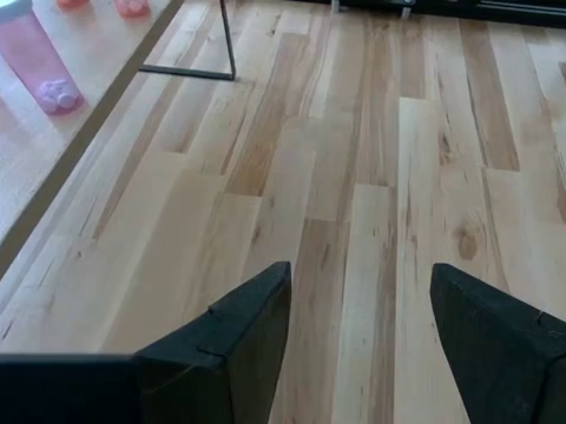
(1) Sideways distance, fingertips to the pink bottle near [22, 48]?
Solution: Left 17 centimetres
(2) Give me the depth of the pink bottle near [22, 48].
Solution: Roughly 19 centimetres
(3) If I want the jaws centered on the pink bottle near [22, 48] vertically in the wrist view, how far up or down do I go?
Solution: Up 7 centimetres
